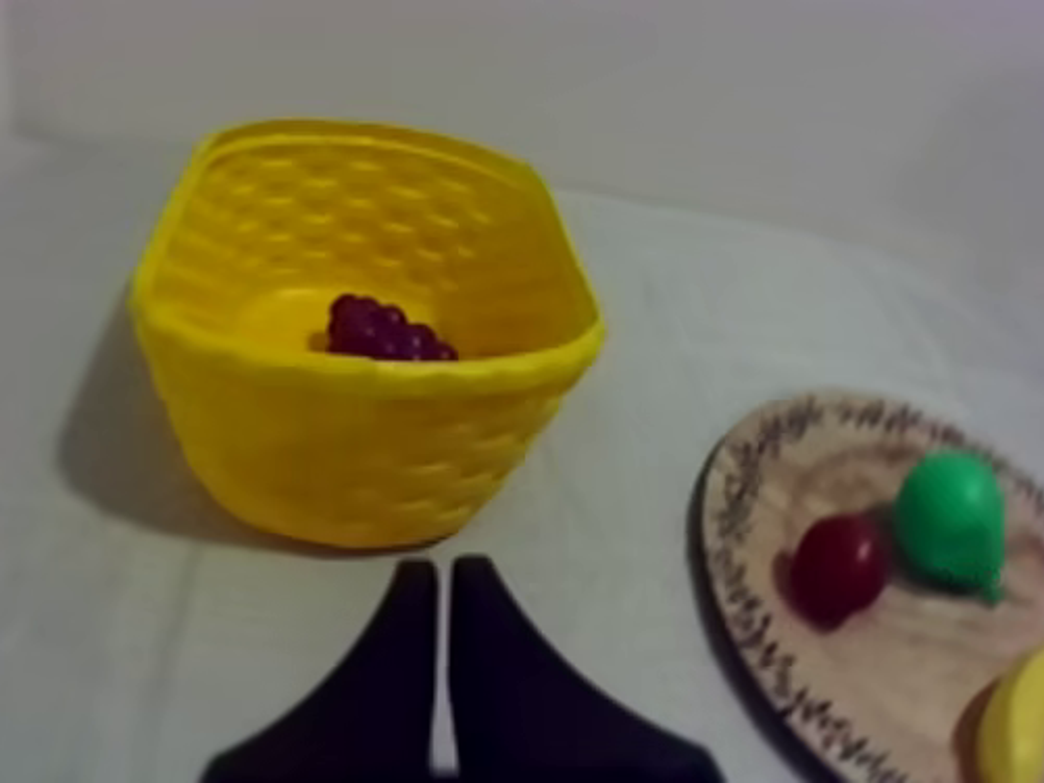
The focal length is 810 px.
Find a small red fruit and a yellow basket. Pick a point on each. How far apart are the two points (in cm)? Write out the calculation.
Small red fruit: pixel (838, 565), depth ≈ 33.7 cm
Yellow basket: pixel (353, 446), depth ≈ 29.7 cm
Offset in the image plane ≈ 22.9 cm
Depth offset = 33.7 − 29.7 = 4.0 cm
Total distance = √(offset in the image plane² + depth offset²) = √(22.9² + 4.0²) = 23.2 cm
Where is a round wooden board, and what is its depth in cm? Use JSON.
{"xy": [913, 665], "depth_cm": 33.8}
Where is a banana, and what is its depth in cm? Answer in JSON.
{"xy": [1038, 704], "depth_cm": 28.1}
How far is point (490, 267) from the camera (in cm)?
46.1
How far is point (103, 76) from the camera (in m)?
0.622
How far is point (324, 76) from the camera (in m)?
0.630
